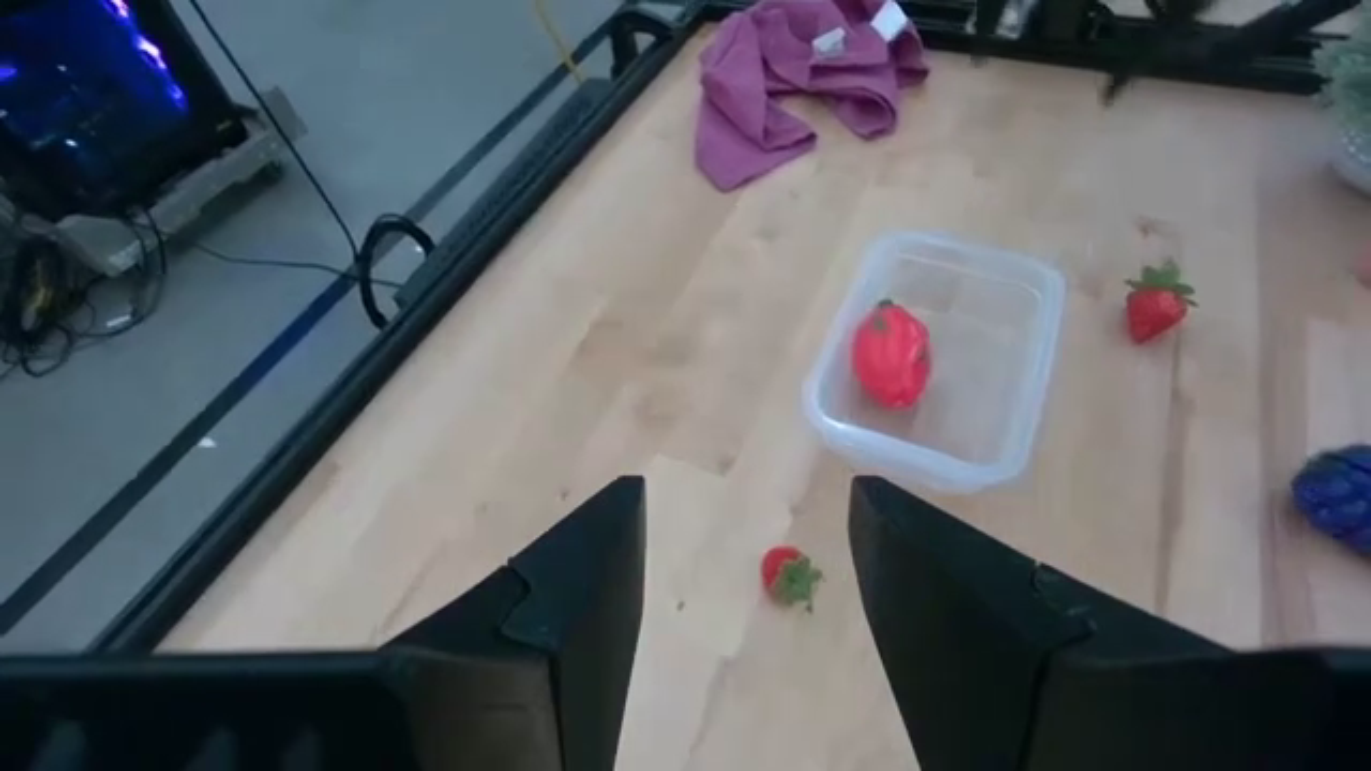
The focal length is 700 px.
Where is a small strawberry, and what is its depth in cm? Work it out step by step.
Location: (1159, 298)
Edges: (1140, 281), (1171, 327)
Size in the image = √((1171 − 1140)² + (327 − 281)²) = 55 px
Actual size ≈ 3.5 cm
Depth = focal length × actual size ÷ size in the image = 700 × 3.5 ÷ 55 = 44.5 cm
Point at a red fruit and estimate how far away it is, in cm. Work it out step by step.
Location: (892, 365)
Edges: (857, 327), (926, 385)
Size in the image = √((926 − 857)² + (385 − 327)²) = 90 px
Actual size ≈ 5.3 cm
Depth = focal length × actual size ÷ size in the image = 700 × 5.3 ÷ 90 = 41.2 cm
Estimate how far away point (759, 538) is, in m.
0.39
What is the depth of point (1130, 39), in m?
0.63
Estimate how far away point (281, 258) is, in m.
1.95
